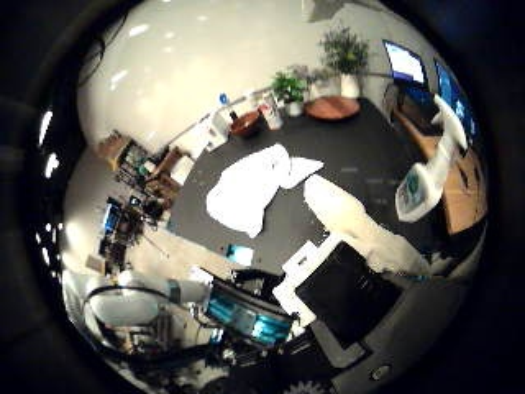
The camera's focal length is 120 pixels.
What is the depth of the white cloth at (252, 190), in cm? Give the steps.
Actual size: about 32.6 cm
Edges: (222, 222), (287, 153)
Size in pixels = sqrt((287 - 222)^2 + (222 - 153)^2) = 95 px
Distance = focal length * actual size / size in pixels = 120 * 32.6 / 95 = 41.2 cm
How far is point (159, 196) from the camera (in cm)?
270.8
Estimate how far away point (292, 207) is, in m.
0.352
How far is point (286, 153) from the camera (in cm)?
39.3
